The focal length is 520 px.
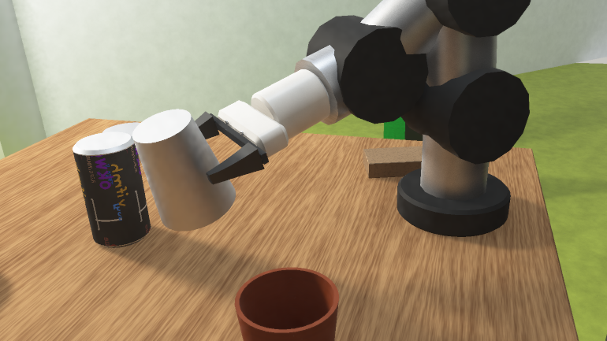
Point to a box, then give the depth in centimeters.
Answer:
(392, 161), 75.4 centimeters

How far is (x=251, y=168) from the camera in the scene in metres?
0.499

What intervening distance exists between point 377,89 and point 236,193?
27.3cm

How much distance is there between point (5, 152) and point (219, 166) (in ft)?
8.135

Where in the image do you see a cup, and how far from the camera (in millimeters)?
(181, 171), 487 millimeters

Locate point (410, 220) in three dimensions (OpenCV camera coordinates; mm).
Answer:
(129, 61, 626)

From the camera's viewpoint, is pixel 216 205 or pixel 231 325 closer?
pixel 231 325

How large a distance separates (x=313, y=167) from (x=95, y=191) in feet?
1.090

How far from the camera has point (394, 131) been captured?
263.8 cm

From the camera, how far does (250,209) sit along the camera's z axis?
687mm

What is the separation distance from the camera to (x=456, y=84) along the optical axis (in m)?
0.544

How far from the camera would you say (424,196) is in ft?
2.042

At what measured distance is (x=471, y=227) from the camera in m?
0.592

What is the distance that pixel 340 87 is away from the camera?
54.3 cm

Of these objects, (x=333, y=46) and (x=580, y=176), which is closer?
(x=333, y=46)

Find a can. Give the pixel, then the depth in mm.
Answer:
[113, 188], 580 mm

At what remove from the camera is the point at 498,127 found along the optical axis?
563mm

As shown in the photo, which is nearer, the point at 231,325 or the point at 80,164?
the point at 231,325

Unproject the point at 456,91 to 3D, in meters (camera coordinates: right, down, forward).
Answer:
(0.159, -0.082, 0.539)

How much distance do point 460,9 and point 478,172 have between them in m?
0.197
